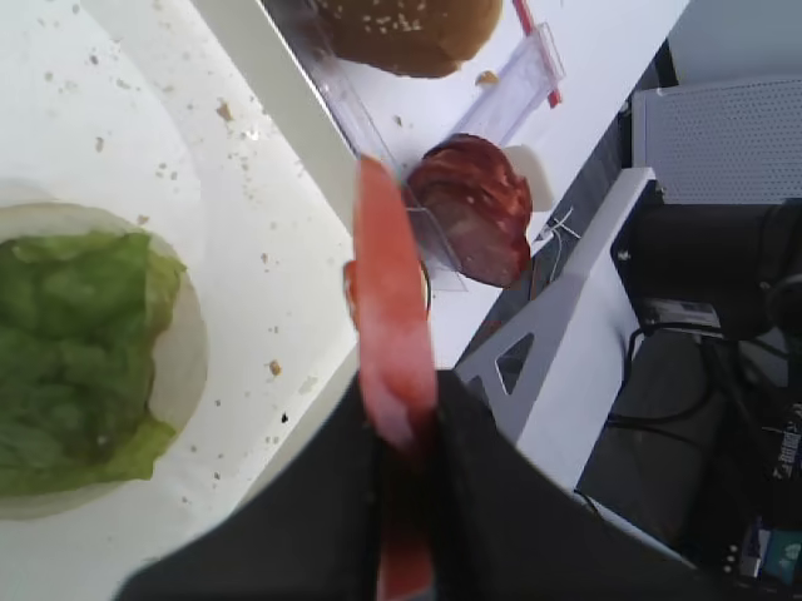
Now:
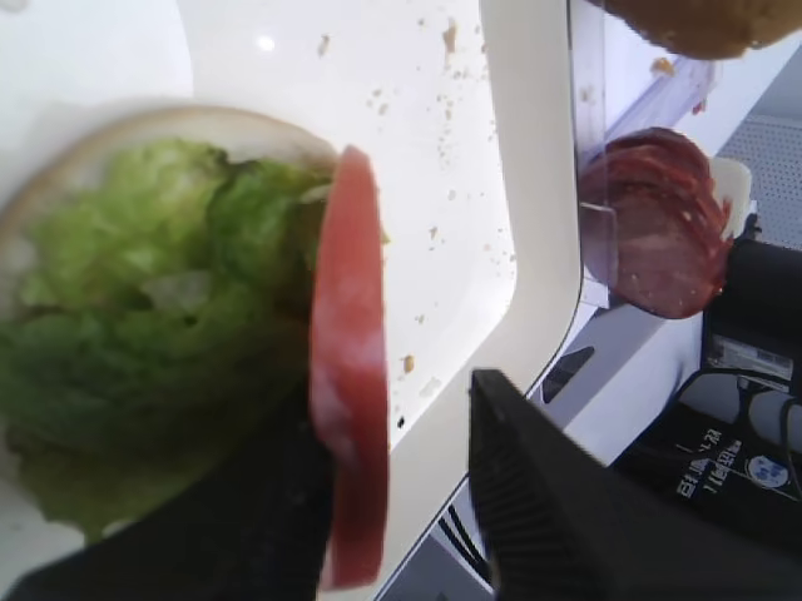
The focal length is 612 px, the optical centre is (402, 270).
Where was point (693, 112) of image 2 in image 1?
[550, 105]
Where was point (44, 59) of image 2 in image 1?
out of view
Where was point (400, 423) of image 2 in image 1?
[283, 419]
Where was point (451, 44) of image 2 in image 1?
[227, 115]
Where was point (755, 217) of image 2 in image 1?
[655, 182]
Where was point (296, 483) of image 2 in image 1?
on the gripper
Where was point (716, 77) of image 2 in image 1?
[557, 70]
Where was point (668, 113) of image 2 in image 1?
[511, 113]
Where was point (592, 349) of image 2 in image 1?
[531, 335]
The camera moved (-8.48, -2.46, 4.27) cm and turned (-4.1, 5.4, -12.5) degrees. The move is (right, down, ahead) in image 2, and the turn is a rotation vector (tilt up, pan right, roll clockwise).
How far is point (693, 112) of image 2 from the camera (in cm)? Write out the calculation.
In image 1: (550, 105)
Lens distortion: small
With the camera's turn undone = (550, 105) rotated by (4.1, -5.4, 12.5) degrees = (530, 91)
Shift in x = 530 - 693 = -163 px
Pixels from centre = 530 - 402 = 128 px
Depth = (focal length × move right - pixels from centre × move ahead) / shift = (612 × (-8.48) - 128 × 4.27) / (-163) = (-5189.76 - 546.56) / (-163) = -5736.32 / (-163) = 35.2 cm
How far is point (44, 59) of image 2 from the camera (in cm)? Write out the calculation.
In image 1: out of view, so can't triangulate
Depth ≈ 10.2 cm
